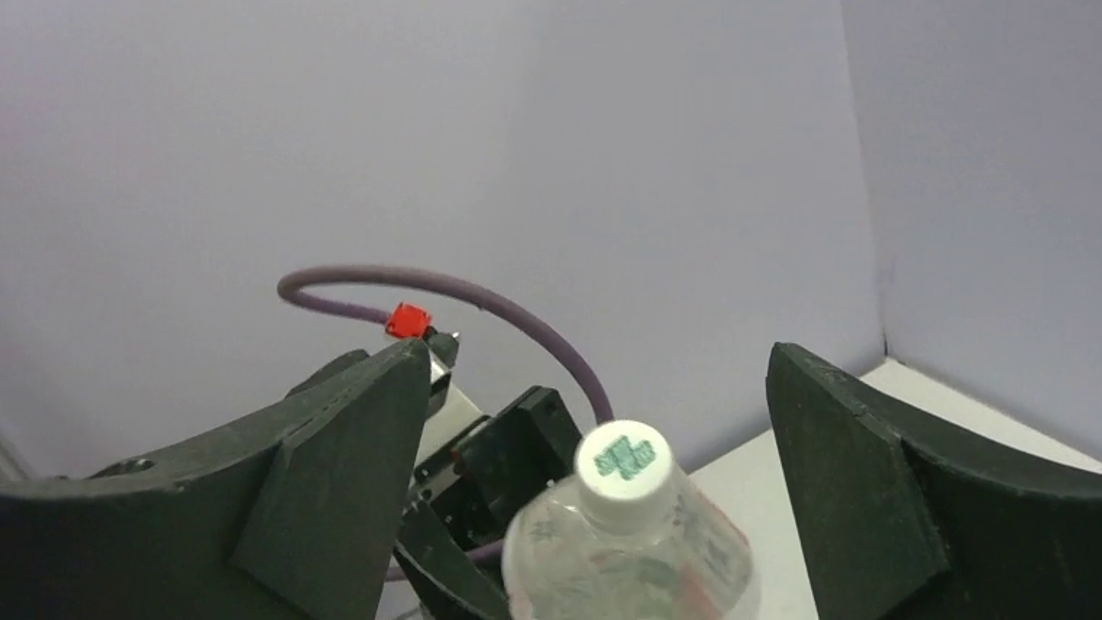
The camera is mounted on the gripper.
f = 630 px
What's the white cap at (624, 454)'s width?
about 28 mm

